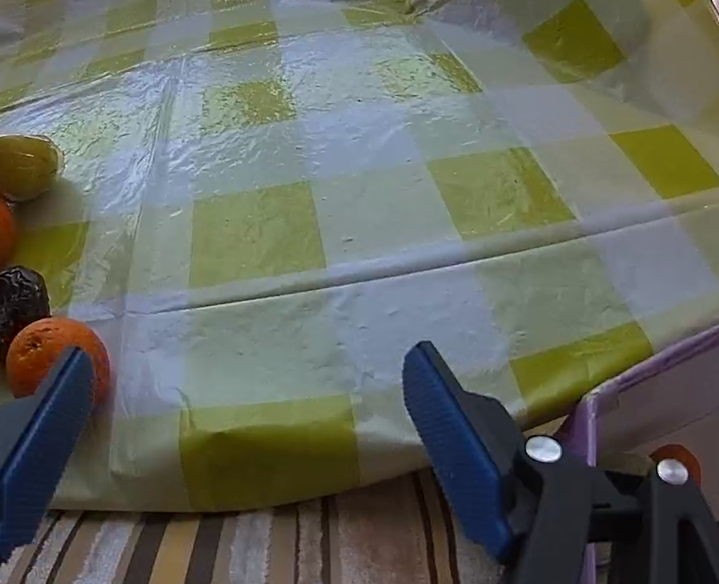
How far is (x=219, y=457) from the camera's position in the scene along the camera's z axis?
147 millimetres

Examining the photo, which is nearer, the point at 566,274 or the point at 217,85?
the point at 566,274

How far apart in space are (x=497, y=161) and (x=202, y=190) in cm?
14.8

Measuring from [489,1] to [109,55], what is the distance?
0.323m

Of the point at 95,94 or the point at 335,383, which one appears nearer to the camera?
the point at 335,383

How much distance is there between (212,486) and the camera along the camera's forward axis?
0.147 metres

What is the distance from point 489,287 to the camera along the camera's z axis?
187 mm

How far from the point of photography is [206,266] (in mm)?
198

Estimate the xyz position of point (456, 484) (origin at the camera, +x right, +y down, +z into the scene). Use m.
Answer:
(0.020, 0.037, 0.088)

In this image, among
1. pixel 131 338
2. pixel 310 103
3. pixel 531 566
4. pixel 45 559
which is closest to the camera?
pixel 531 566

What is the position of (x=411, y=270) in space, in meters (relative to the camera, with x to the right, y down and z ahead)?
(0.020, -0.008, 0.193)

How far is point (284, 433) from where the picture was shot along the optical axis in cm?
15.2

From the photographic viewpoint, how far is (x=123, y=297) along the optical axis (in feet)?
0.622

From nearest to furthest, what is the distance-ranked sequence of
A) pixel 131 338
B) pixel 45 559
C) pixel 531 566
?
pixel 531 566 → pixel 45 559 → pixel 131 338

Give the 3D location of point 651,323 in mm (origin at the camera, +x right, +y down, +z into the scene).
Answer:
(117, 16, 171)

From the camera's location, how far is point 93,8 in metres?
0.405

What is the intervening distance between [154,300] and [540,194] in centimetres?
17.6

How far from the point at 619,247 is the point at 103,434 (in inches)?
8.53

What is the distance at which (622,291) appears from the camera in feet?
0.594

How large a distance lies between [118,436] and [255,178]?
0.453 ft

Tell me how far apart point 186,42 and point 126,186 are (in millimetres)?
188

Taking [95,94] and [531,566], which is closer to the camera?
[531,566]

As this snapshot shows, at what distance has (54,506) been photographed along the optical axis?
0.134 m
